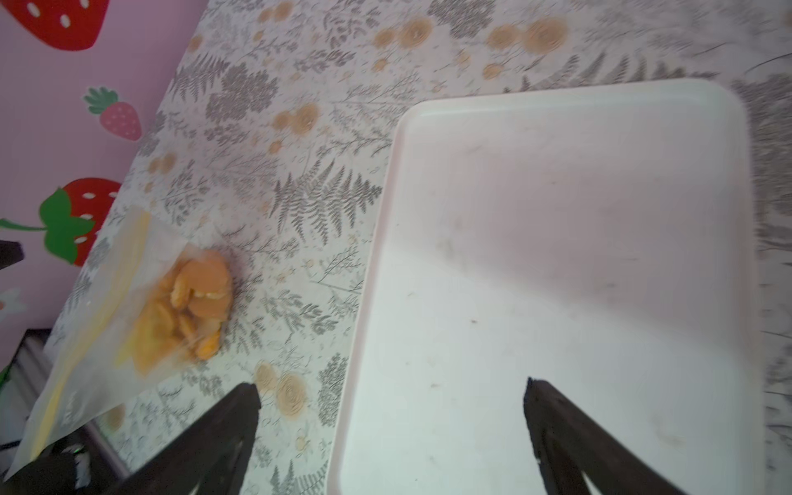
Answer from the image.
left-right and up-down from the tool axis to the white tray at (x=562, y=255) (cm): right: 13.9; down: 2.2
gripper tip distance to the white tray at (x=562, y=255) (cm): 19.7
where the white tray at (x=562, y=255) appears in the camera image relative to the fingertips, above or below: above
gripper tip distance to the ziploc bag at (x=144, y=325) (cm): 31.3
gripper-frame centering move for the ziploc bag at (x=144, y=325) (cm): left: 25.2; down: 10.8
